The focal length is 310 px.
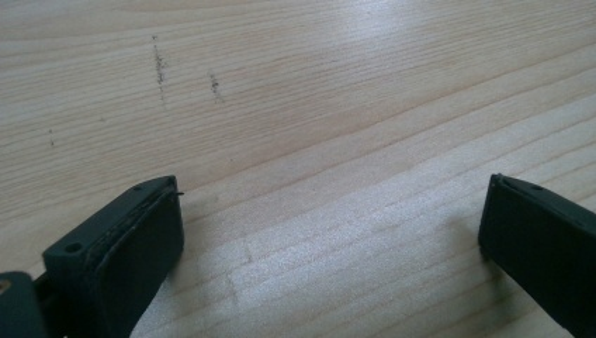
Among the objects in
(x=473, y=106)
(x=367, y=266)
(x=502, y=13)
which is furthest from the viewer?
(x=502, y=13)

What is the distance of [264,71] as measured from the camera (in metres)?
0.129

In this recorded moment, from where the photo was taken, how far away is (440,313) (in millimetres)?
88

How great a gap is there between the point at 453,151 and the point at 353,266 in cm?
5.6

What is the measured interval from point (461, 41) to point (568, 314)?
0.375ft

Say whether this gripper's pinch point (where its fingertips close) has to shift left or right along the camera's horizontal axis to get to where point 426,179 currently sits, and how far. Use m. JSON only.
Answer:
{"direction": "right", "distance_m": 0.035}

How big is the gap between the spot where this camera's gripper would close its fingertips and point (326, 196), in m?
0.010

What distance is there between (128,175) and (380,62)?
0.109 metres

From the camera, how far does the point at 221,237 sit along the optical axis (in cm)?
9.8

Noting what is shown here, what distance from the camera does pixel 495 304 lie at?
8.8 cm

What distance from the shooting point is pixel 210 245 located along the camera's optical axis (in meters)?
0.097

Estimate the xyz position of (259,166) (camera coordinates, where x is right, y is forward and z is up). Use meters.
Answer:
(-0.014, 0.109, 0.001)

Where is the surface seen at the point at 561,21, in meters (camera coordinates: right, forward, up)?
(0.121, 0.140, 0.068)

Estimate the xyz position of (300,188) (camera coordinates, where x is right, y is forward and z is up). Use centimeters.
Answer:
(0.1, 10.5, -0.6)

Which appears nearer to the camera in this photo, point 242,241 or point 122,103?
point 242,241

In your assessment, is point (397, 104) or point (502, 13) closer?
point (397, 104)

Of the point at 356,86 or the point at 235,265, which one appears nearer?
the point at 235,265

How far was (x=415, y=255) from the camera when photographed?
0.095m

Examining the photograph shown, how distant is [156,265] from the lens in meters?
0.073

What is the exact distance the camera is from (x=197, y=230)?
0.099 metres

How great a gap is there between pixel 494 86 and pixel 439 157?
1.71 inches

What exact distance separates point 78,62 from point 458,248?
16.8cm

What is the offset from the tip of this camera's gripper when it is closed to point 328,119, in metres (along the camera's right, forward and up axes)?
(0.002, 0.004, 0.027)

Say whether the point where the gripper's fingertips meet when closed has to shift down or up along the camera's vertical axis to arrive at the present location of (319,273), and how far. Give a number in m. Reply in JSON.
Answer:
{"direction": "down", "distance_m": 0.024}

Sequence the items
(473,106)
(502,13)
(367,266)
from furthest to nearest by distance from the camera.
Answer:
(502,13) > (473,106) > (367,266)

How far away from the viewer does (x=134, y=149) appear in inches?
4.44

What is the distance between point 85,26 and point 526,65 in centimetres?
19.9
